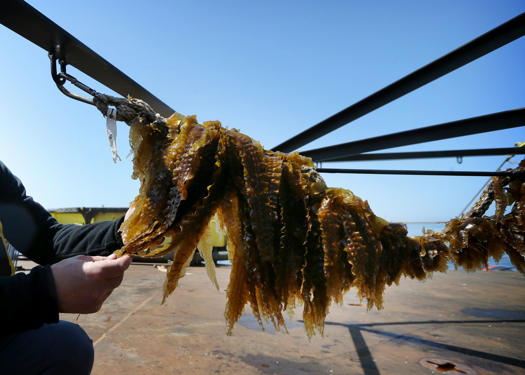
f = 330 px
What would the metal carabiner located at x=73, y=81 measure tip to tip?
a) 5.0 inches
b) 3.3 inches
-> a
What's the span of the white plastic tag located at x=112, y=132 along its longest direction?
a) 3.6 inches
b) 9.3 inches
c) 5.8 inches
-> a
